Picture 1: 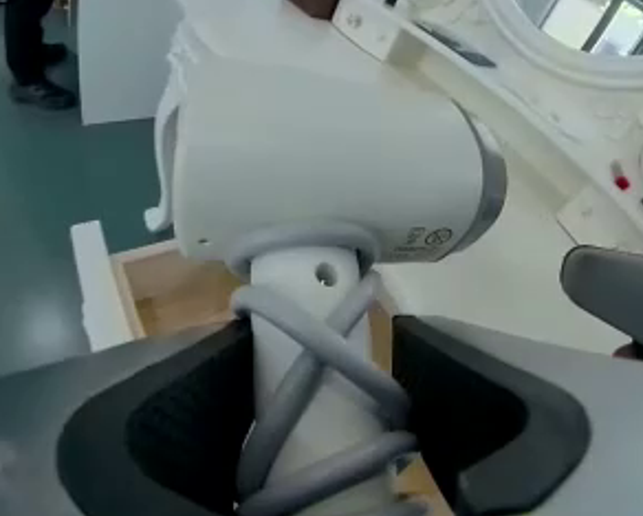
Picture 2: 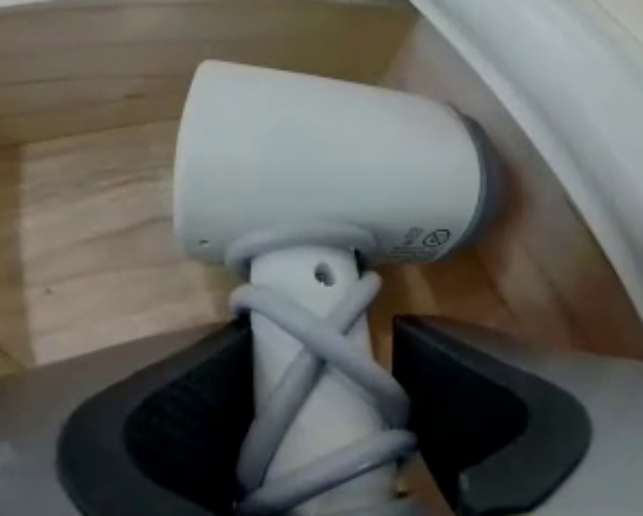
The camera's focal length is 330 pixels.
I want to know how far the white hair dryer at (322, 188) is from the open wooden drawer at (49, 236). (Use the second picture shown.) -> I'd say 119 mm.
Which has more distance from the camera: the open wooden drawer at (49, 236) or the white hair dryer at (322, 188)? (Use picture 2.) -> The open wooden drawer is the farther one.
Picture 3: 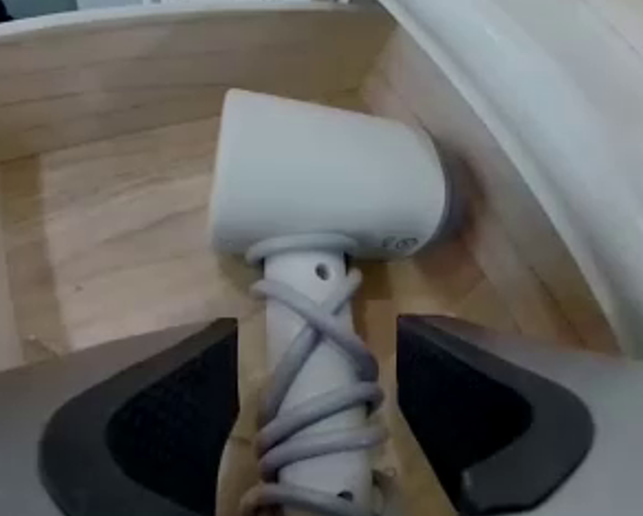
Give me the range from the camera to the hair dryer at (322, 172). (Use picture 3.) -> The camera is 122 mm from the hair dryer at (322, 172).
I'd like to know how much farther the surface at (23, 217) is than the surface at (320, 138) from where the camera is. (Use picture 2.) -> Close to 29 mm.
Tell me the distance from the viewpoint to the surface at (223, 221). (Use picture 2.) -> Around 90 mm.
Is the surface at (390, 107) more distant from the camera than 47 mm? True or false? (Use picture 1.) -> true
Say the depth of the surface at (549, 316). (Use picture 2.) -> 169 mm from the camera.
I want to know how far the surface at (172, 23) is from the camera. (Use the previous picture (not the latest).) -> 107 mm or so.
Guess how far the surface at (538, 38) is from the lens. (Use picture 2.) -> I'd say 67 mm.
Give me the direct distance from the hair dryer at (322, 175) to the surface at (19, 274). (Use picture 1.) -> That's roughly 1063 mm.
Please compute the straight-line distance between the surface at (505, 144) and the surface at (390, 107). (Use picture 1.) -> I'd say 510 mm.
